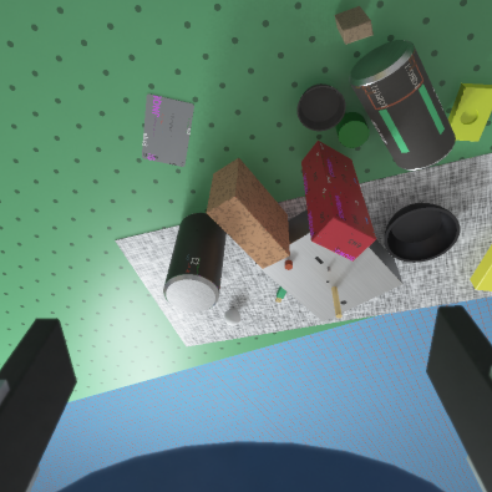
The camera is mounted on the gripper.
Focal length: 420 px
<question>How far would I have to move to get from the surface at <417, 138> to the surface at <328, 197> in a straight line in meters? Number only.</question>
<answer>0.110</answer>
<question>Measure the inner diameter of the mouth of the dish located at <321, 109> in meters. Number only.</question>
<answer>0.049</answer>
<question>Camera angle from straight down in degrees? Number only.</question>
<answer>43</answer>
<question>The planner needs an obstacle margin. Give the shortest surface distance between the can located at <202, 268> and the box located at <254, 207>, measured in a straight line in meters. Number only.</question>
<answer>0.038</answer>
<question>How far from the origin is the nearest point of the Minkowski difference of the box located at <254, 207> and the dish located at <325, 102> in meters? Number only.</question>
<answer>0.089</answer>
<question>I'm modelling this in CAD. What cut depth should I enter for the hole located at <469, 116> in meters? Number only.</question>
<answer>0.004</answer>
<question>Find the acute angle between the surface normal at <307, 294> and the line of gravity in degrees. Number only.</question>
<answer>0</answer>
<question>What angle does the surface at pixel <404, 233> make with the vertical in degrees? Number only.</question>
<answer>89</answer>
